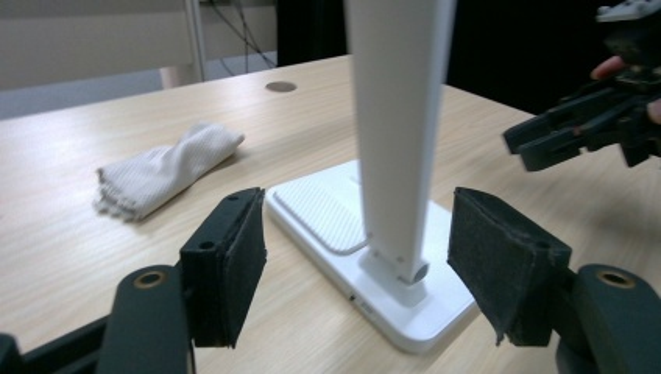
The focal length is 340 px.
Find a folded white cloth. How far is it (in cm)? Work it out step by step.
Position in the image: (167, 165)
Edges: (94, 206), (243, 139)
Apparent size = sqrt((243 - 94)**2 + (206 - 139)**2) = 163 px
True size ~ 14.3 cm
Depth = focal length * true size / apparent size = 340 * 14.3 / 163 = 29.8 cm
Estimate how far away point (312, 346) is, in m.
0.197
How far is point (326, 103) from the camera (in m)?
0.494
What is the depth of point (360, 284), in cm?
21.5
